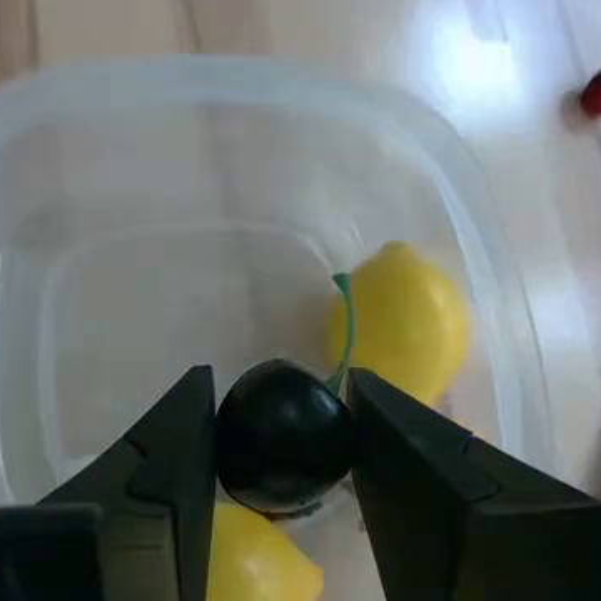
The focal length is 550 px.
- Drawing a vertical divider line midway between the yellow lemon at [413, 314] and the dark cherry at [286, 436], which side of it is the dark cherry at [286, 436] on, left or right?
- left
- Trimming the picture strip by strip from its top, does the yellow lemon survive longer than the dark cherry at [286, 436]?
- no
- Turn this picture upside down. Is the dark cherry at [286, 436] then on the left or right of the yellow lemon?
- right
- Which would a lidar pulse from the camera bounce back from later: the dark cherry at [286, 436] or the yellow lemon?
- the yellow lemon
